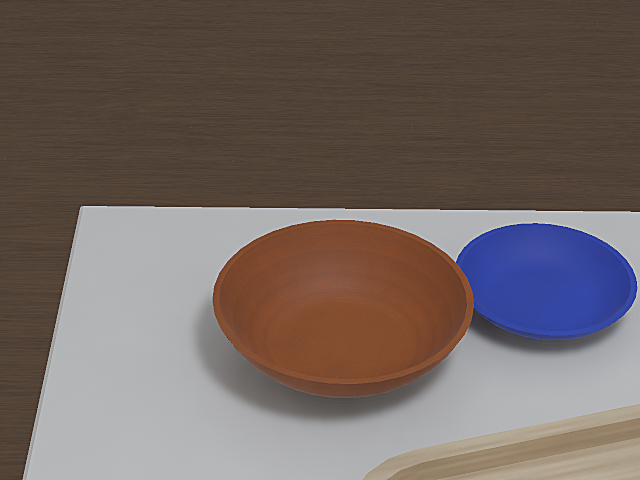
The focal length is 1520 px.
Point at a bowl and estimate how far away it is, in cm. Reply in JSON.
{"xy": [343, 306], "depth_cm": 69.5}
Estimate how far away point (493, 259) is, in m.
0.717
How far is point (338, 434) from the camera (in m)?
0.633
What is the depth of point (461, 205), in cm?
185.2
